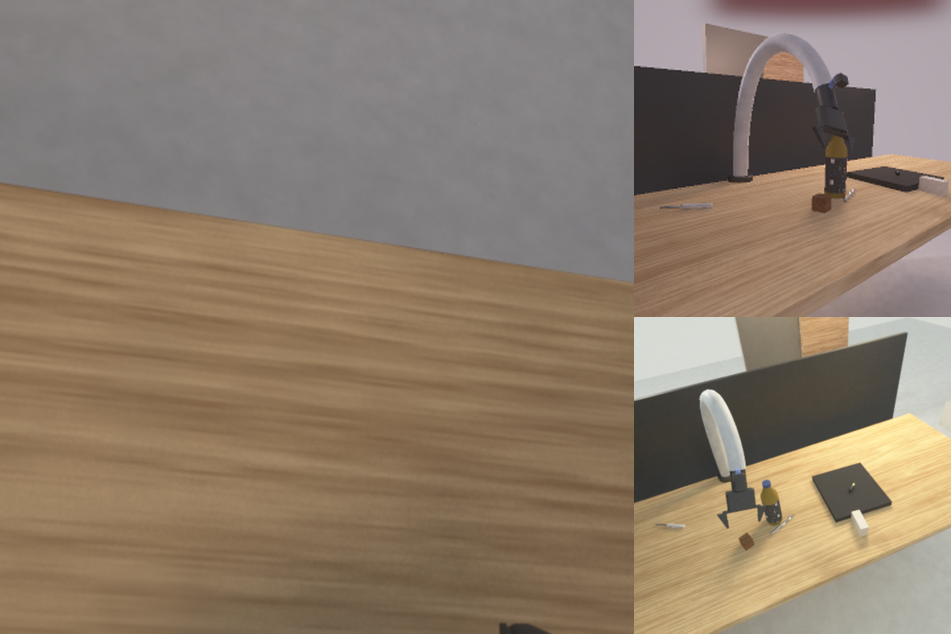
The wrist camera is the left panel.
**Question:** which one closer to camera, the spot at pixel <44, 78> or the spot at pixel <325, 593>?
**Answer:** the spot at pixel <325, 593>

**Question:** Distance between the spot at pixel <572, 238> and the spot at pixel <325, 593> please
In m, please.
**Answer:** 1.29 meters

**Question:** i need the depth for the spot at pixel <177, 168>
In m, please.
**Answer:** 1.34 meters

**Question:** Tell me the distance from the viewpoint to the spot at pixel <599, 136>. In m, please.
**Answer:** 1.64 meters

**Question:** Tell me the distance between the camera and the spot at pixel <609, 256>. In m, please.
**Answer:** 1.49 meters

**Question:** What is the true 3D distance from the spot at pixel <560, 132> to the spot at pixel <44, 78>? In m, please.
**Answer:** 0.97 meters

